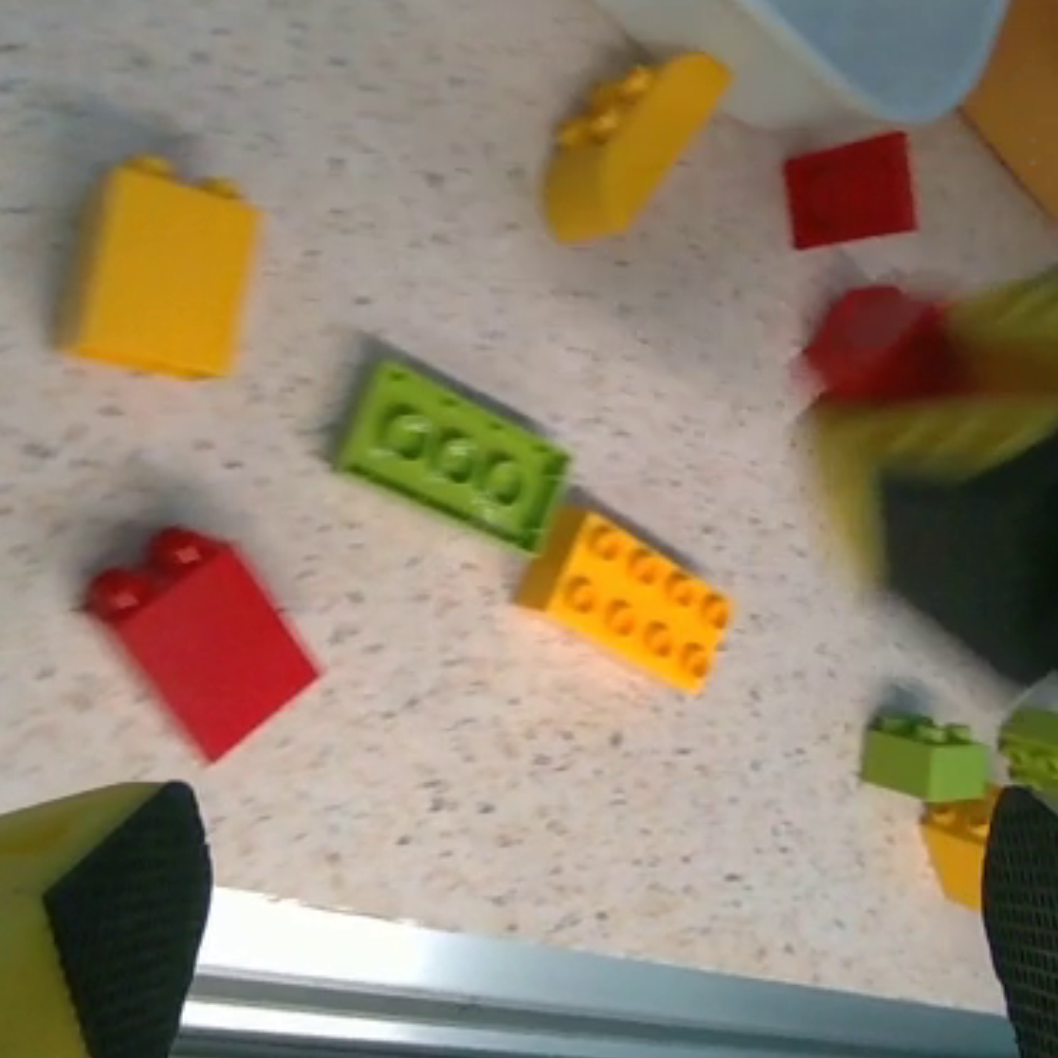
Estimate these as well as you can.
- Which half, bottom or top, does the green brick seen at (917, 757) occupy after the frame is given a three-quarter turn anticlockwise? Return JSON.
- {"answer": "bottom"}
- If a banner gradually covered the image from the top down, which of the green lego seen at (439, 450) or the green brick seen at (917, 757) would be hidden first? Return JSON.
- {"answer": "the green lego"}
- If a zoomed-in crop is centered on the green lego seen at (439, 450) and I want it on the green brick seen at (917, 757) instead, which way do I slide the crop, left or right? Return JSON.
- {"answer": "right"}
